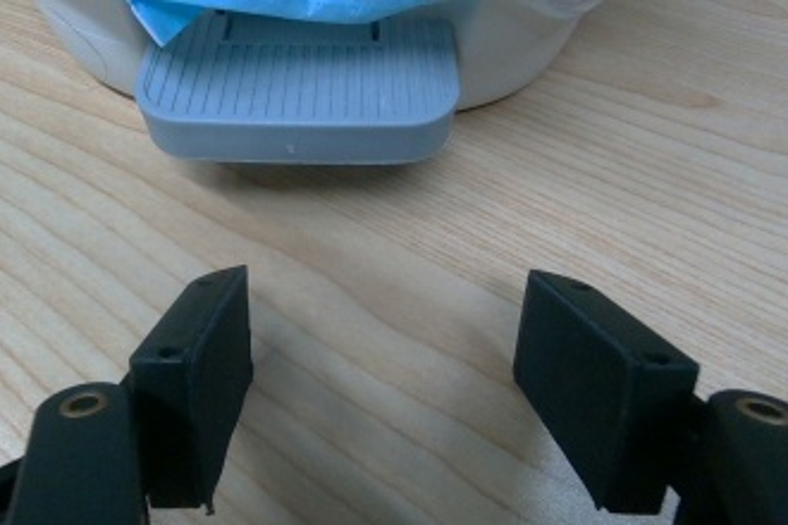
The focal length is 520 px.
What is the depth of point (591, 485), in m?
0.072
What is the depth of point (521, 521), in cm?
9.4
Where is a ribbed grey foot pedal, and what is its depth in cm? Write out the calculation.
Position in the image: (266, 89)
Opposite edges: (139, 85), (457, 92)
Span in pixels = √((457 - 139)² + (92 - 85)²) = 318 px
Real span ≈ 6.6 cm
Distance = focal length × real span / span in pixels = 520 × 6.6 / 318 = 10.8 cm
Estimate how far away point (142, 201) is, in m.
0.131
